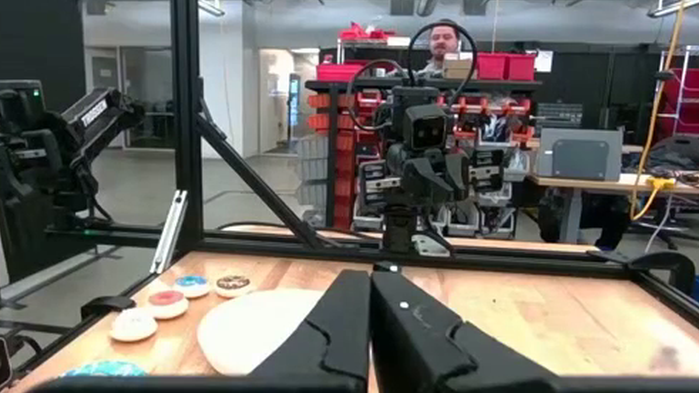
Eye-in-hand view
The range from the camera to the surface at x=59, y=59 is 8 feet.
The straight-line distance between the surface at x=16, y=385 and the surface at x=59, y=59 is 9 feet.
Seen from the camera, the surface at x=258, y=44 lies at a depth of 16 feet.
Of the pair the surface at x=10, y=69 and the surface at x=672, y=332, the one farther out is the surface at x=10, y=69.
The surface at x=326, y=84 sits 8 feet from the camera.
